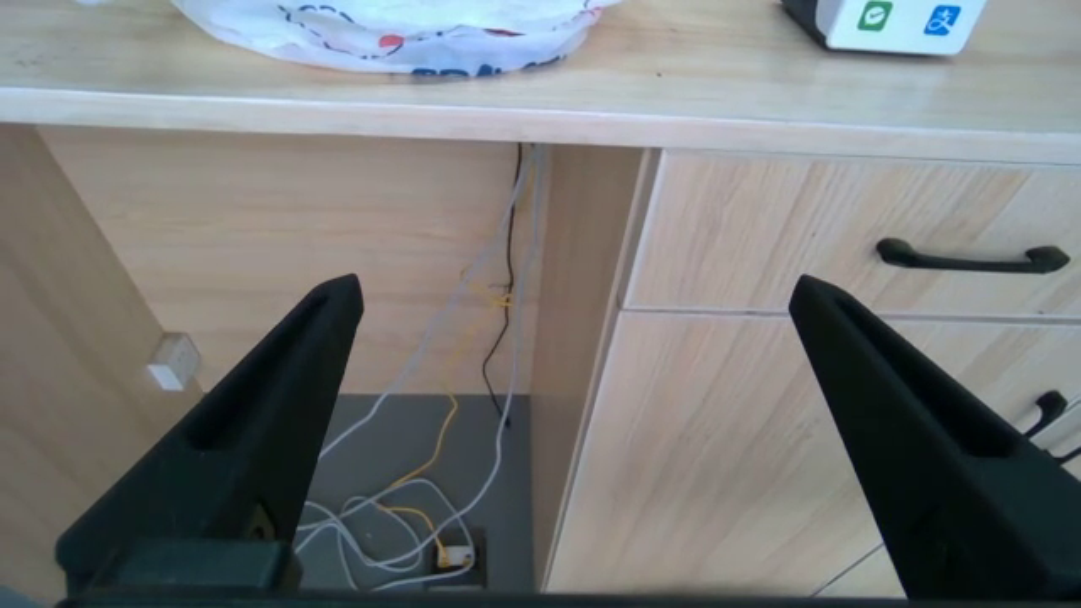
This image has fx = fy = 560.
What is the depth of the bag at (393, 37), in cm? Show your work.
Real span ≈ 20.6 cm
Edge pixels: (217, 37), (585, 37)
Span in pixels = 585 − 217 = 368 px
Distance from the camera = focal length × real span ÷ span in pixels = 560 × 20.6 ÷ 368 = 31.3 cm
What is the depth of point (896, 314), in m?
0.402
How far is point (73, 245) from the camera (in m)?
0.855
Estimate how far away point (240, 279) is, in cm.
99.6
